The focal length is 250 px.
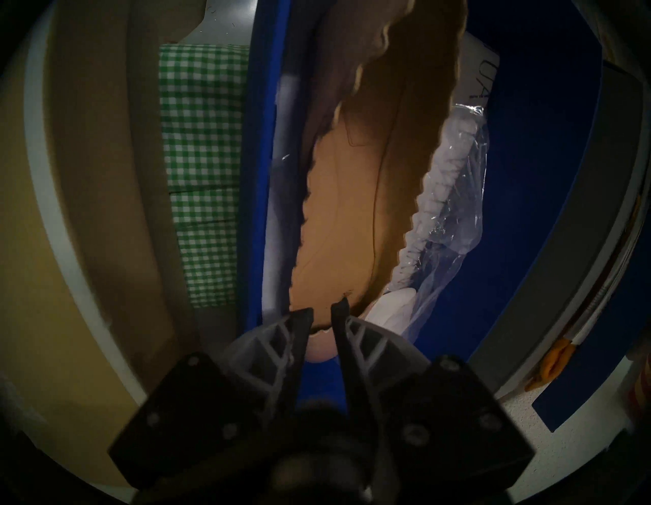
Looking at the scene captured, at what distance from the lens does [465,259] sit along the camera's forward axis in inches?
7.31

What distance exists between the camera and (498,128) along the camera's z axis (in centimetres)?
14.8

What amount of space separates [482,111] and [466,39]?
49 millimetres

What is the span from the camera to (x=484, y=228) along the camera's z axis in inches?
6.65

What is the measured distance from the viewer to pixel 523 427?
0.759 ft

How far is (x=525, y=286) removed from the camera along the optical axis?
0.534 feet

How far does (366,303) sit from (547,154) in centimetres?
14.6

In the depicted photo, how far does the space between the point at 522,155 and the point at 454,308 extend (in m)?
0.125

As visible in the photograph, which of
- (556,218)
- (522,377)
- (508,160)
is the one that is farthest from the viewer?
(522,377)

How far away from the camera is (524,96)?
12.9cm

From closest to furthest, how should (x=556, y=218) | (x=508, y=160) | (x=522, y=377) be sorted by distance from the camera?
(x=556, y=218) < (x=508, y=160) < (x=522, y=377)

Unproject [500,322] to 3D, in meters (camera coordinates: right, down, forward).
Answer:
(0.144, 0.061, 0.181)

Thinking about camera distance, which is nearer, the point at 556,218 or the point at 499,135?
the point at 556,218

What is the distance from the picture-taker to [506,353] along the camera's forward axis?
0.175 m

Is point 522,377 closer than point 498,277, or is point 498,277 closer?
point 498,277

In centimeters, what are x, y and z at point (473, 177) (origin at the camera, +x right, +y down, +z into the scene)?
(10.9, -5.0, 16.7)

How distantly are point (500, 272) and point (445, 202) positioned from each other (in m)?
0.063

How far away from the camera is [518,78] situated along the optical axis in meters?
0.130

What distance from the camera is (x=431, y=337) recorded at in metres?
0.222

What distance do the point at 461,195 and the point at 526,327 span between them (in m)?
0.110

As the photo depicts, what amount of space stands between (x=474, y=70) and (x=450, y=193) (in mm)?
84

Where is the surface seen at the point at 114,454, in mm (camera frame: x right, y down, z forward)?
(-47, 47, 39)

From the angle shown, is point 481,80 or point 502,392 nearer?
point 481,80
